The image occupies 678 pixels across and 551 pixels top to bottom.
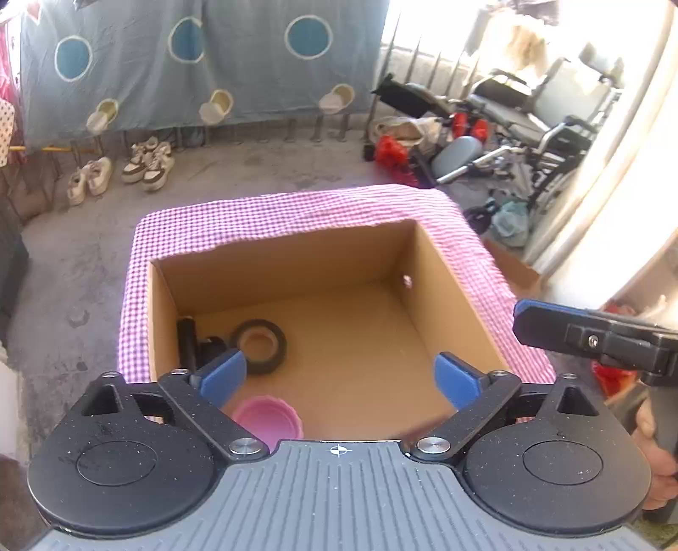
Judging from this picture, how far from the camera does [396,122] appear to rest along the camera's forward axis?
1.419 metres

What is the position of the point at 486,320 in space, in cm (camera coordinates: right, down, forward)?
(20.9, 5.8, 42.3)

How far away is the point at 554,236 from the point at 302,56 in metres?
1.277

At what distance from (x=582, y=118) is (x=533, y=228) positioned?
596 mm

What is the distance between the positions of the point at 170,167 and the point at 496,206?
135.6 centimetres

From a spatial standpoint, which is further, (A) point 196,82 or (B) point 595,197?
(A) point 196,82

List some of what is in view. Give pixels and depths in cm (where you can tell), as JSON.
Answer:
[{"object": "open cardboard box", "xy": [449, 293], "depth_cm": 32.3}, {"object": "black tape roll", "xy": [259, 346], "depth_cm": 33.5}, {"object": "wheelchair", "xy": [538, 127]}, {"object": "hanging blue blanket", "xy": [204, 64], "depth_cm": 98.8}, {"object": "black cylinder", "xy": [187, 339], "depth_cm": 31.3}, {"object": "pink checked cloth", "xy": [297, 212], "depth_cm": 49.3}]

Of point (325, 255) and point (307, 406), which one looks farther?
point (325, 255)

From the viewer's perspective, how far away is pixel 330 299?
1.317 ft

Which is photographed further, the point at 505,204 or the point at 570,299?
the point at 505,204

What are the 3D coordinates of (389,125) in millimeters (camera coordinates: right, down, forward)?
(243, -774, 1443)

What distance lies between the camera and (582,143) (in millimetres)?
947

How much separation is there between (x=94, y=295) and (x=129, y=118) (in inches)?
31.55

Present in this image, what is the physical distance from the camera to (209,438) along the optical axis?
62 mm

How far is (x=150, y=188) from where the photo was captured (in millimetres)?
1092

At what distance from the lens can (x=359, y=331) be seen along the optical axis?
1.251 ft

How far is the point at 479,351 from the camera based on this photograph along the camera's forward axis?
288 millimetres

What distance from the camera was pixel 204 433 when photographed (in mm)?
63
